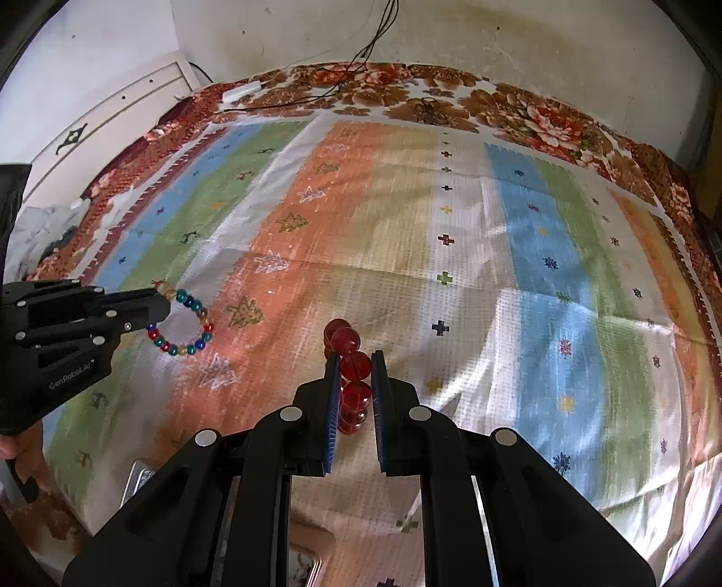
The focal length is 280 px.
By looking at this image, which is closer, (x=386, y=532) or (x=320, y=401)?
(x=320, y=401)

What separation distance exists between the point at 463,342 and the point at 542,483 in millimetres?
198

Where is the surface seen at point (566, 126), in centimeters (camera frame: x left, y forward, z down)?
(-57.3, 49.8, -47.0)

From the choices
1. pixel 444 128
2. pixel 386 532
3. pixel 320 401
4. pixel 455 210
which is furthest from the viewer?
pixel 444 128

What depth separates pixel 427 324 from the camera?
0.25m

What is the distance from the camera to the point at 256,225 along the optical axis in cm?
34.2

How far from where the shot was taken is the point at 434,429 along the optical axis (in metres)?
0.07

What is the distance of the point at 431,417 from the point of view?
0.07 m

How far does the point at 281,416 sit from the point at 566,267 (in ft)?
1.20

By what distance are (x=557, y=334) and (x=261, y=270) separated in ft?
1.07

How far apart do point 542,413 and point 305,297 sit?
10.08 inches

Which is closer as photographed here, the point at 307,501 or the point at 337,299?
the point at 307,501

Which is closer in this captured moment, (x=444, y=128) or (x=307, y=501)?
(x=307, y=501)

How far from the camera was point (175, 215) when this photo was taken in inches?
14.39

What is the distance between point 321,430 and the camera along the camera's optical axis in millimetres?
74

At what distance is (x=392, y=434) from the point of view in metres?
0.07

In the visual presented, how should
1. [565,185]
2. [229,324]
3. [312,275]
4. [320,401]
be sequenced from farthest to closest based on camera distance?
[565,185] > [312,275] > [229,324] > [320,401]

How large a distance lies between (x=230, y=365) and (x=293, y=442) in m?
0.19

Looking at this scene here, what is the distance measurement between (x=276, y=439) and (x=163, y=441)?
0.22 metres

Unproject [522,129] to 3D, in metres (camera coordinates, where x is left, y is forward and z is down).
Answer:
(-0.416, 0.526, -0.424)

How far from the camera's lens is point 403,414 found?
0.08 metres

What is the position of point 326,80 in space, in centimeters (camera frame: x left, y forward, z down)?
(10.6, 67.6, -67.8)

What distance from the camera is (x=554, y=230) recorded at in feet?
1.07
